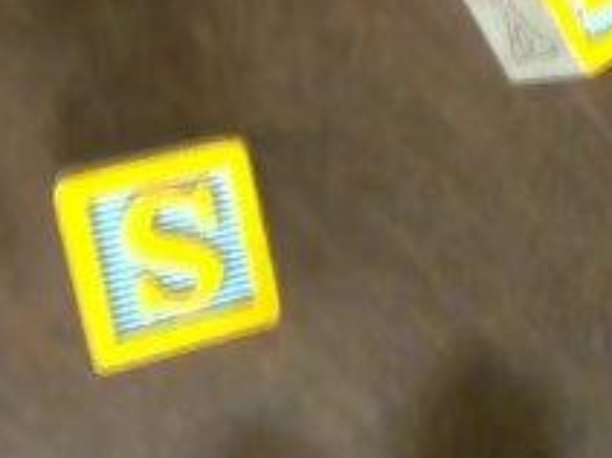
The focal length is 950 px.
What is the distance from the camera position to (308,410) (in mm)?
191

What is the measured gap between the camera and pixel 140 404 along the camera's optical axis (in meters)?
0.18

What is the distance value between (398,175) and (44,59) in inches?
2.82

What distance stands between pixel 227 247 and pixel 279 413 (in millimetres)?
50

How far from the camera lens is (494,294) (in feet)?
0.65

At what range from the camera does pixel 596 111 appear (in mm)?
200

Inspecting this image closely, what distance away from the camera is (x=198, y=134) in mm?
180

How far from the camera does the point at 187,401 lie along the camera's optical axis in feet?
0.61

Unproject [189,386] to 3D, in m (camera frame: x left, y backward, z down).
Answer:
(0.022, -0.185, 0.030)

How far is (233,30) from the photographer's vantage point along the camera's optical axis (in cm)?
18.0

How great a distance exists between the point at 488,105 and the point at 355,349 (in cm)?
5.7

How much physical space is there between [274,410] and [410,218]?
4.6cm

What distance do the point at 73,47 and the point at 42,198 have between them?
0.092 feet

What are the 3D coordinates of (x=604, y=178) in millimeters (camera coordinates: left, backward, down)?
(-66, -202, -11)

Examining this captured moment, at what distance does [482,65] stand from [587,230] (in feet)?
0.14

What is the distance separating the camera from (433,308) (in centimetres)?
19.5

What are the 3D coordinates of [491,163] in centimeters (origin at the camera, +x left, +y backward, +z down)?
(-3.9, -19.6, -1.4)

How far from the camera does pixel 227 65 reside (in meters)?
0.18
